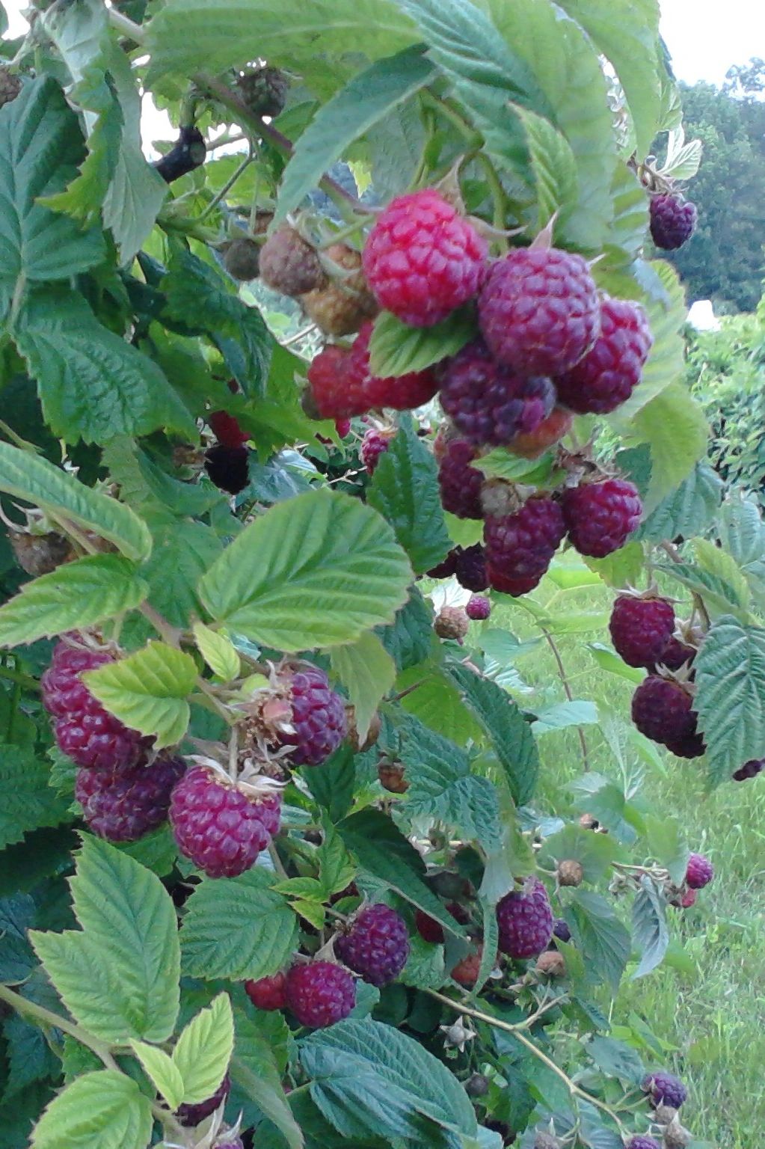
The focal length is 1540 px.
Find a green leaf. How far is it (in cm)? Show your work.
Pixel: (308, 574)
Edges: (203, 599), (402, 553)
Span in the image = √((402 - 203)² + (599 - 553)²) = 204 px
Real span ≈ 3.7 cm
Distance = focal length × real span / span in the image = 1540 × 3.7 / 204 = 27.9 cm
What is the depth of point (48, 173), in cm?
32.8
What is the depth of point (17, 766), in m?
0.358
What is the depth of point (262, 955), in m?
0.346
